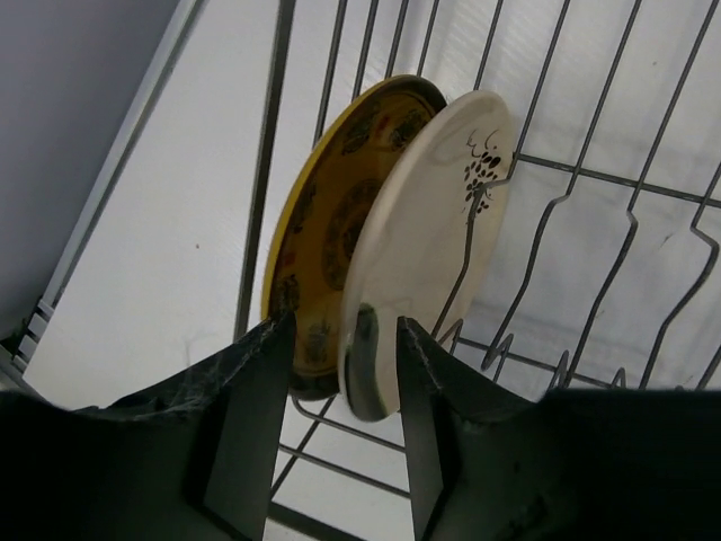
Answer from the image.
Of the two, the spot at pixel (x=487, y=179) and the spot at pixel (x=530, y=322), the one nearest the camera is the spot at pixel (x=487, y=179).
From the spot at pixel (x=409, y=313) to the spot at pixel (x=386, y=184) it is 2.8 inches.
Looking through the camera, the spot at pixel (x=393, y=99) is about 6.8 inches away.
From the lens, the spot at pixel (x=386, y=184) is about 5.6 inches away.
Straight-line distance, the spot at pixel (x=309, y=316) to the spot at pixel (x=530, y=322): 6.0 inches.
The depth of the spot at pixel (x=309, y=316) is 7.4 inches.
